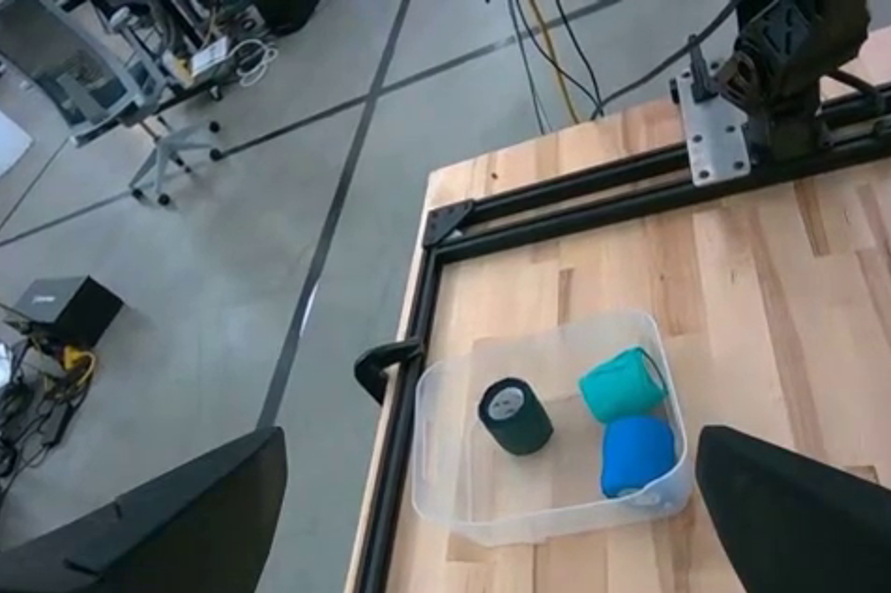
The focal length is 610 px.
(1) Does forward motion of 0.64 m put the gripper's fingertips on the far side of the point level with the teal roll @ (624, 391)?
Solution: yes
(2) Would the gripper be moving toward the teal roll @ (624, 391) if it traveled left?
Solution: no
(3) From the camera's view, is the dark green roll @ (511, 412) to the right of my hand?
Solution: yes
